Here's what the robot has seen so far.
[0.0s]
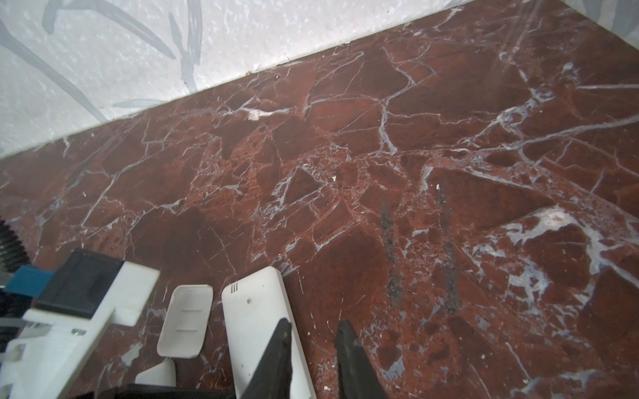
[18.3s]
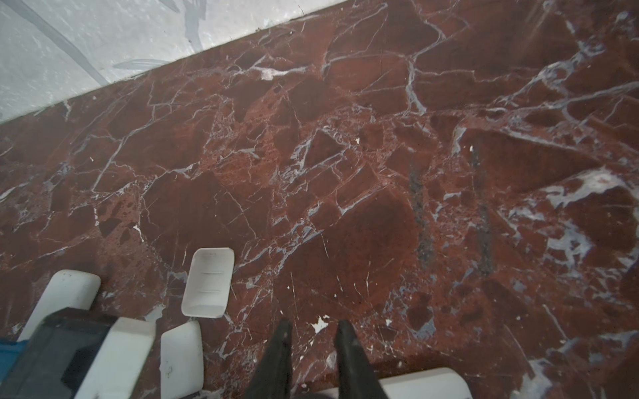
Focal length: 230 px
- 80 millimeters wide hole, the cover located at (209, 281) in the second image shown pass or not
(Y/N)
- Y
